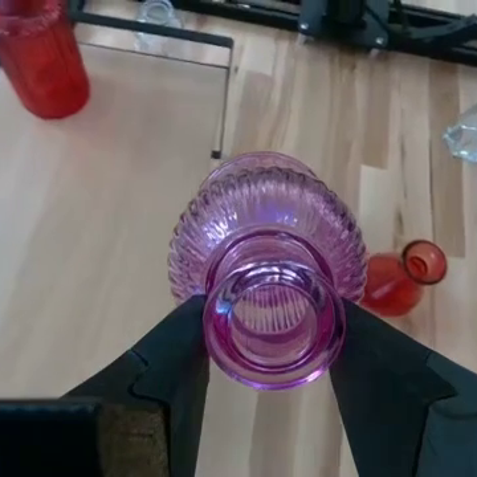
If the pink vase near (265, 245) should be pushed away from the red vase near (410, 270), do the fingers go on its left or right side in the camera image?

right

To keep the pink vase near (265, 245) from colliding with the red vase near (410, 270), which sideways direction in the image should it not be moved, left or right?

right

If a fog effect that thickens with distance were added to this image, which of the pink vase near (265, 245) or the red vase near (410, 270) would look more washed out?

the red vase

